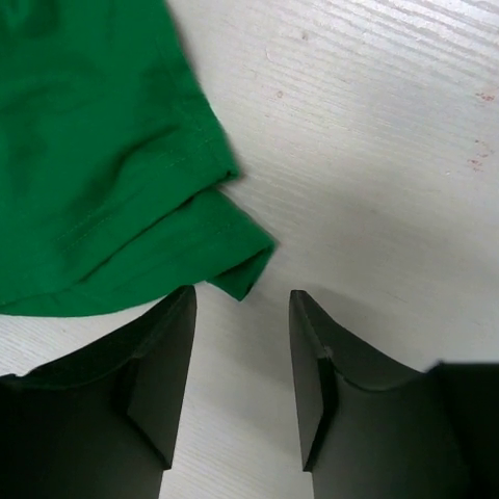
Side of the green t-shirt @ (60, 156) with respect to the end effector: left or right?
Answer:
left
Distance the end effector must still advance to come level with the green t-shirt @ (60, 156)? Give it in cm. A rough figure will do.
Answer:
6 cm
